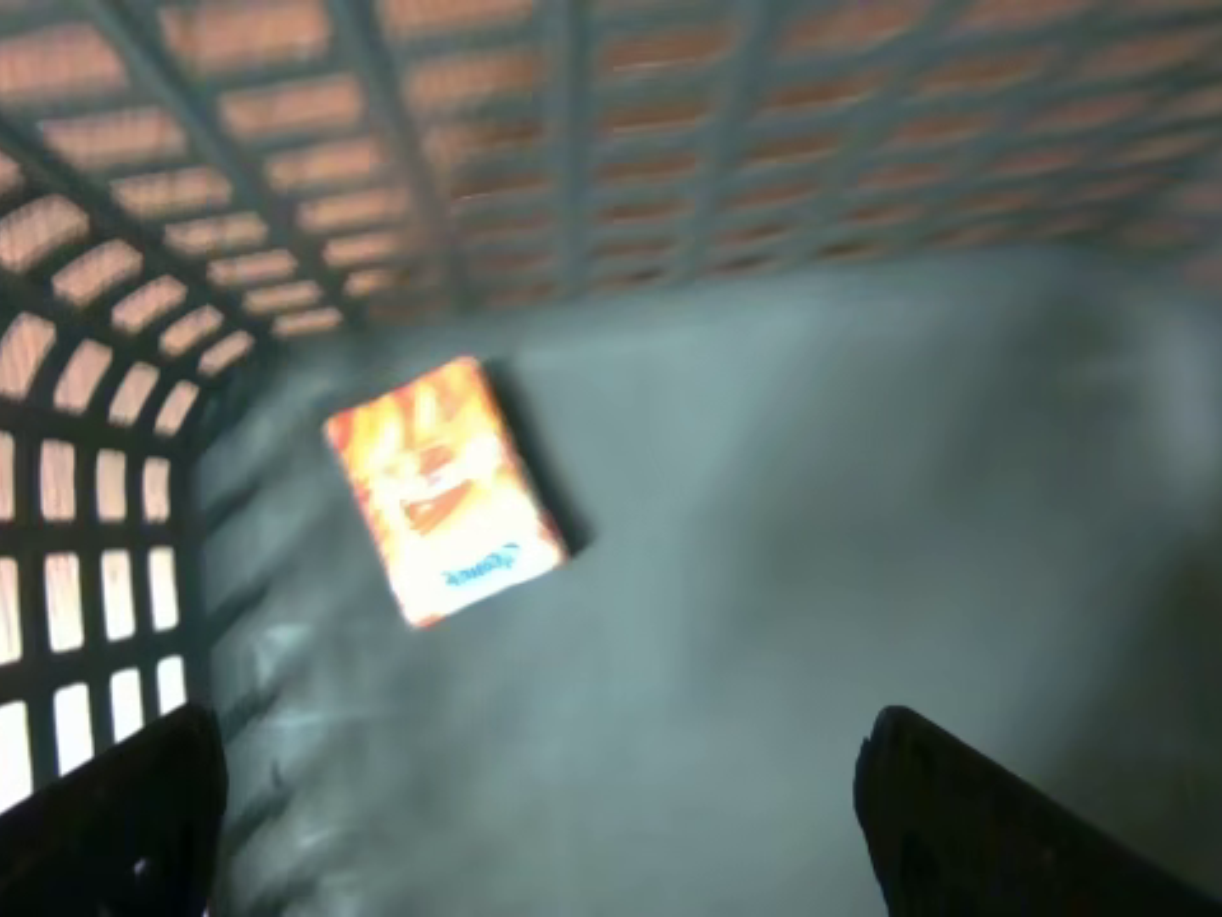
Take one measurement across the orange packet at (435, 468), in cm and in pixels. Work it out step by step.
Physical span ≈ 7.0 cm
Edges: (399, 389), (492, 593)
Span in the image = √((492 - 399)² + (593 - 389)²) = 224 px
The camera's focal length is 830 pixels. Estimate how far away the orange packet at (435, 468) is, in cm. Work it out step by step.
Depth = focal length × physical span / span in the image = 830 × 7.0 / 224 = 25.9 cm
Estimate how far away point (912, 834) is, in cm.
8.3
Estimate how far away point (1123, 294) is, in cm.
28.6
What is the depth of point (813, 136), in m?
0.195
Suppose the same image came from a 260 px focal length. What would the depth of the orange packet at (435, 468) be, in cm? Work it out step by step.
Depth = focal length × physical span / span in the image = 260 × 7.0 / 224 = 8.1 cm
